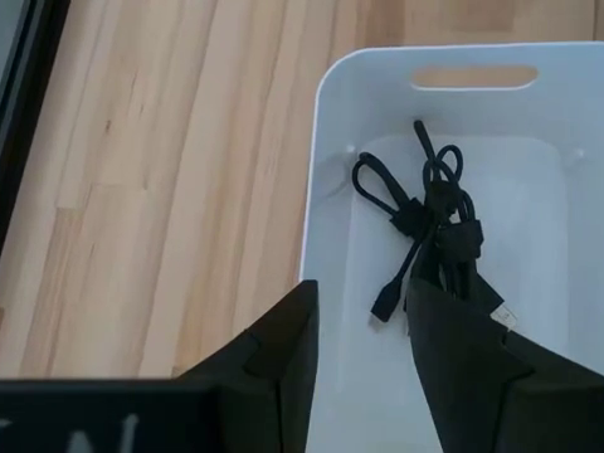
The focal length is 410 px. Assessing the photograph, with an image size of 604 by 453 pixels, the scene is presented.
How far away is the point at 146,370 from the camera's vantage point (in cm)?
26.6

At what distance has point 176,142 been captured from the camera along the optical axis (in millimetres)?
293

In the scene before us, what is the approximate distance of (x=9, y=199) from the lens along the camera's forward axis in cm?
31.6

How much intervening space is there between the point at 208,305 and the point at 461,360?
21.3 centimetres

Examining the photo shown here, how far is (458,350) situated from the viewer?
0.239 feet

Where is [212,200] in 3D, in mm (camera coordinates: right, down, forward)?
(-60, -17, 277)

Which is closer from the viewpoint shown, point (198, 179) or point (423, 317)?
point (423, 317)

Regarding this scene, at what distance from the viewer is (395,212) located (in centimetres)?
23.3

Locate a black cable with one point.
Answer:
(428, 220)

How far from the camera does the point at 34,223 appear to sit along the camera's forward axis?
31.0 cm

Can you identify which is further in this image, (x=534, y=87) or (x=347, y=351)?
(x=347, y=351)

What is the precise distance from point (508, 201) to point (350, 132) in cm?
9.9

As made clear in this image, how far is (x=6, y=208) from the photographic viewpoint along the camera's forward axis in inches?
12.41

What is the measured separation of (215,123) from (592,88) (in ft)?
0.73

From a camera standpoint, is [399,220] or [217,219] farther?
[217,219]

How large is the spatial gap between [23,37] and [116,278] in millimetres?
203

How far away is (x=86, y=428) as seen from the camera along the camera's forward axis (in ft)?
0.12

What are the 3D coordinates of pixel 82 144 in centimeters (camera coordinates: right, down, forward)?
(-16.3, -6.1, 31.4)
